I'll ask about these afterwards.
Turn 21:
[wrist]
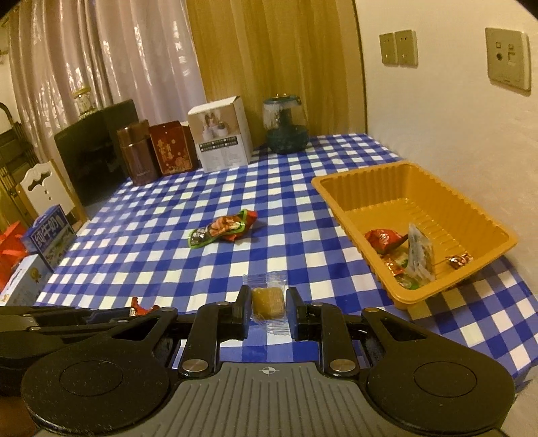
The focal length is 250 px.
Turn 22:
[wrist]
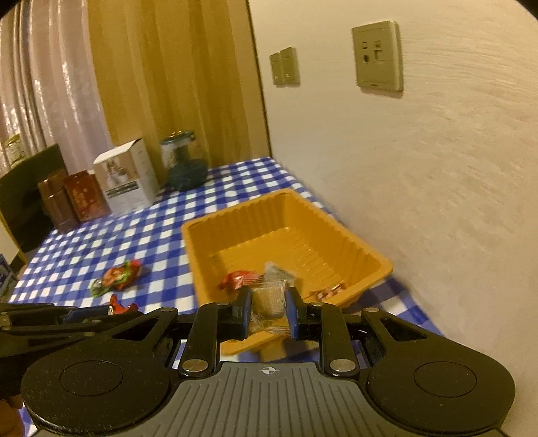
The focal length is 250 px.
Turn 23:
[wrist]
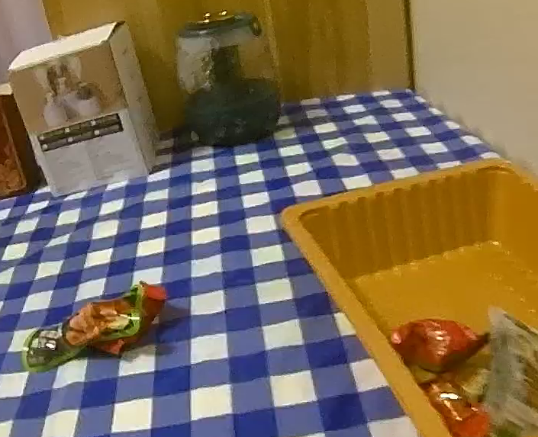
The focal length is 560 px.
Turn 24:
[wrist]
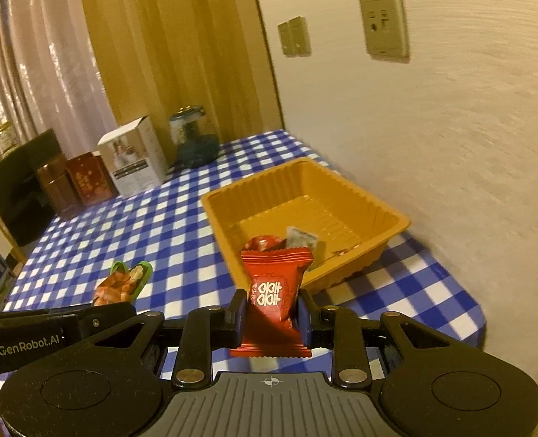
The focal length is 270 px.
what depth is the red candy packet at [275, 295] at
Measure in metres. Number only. 0.128
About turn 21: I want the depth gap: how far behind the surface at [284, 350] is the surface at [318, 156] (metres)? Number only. 0.406
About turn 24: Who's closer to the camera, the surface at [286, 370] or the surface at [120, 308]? surface at [120, 308]
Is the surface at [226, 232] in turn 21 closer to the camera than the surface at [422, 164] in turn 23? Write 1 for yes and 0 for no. 1
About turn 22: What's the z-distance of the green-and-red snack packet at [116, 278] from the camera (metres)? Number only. 0.374
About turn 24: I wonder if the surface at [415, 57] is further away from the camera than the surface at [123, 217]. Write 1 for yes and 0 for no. 0
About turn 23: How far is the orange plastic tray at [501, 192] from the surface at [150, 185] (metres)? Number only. 0.400
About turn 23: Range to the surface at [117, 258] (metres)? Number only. 0.542
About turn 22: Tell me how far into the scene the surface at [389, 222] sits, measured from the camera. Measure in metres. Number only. 0.321
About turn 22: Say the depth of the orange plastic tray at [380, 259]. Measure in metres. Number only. 0.274
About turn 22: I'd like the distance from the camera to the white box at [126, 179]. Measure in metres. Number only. 0.603
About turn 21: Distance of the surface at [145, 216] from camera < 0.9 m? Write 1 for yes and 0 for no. 1
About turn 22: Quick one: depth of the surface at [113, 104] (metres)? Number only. 0.594
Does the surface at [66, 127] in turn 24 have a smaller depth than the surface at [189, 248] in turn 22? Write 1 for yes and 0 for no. 0
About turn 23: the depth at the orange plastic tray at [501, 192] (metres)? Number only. 0.462
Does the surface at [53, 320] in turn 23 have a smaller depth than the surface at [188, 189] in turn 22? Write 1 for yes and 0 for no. 1
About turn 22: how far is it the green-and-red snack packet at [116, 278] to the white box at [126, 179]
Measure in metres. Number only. 0.345
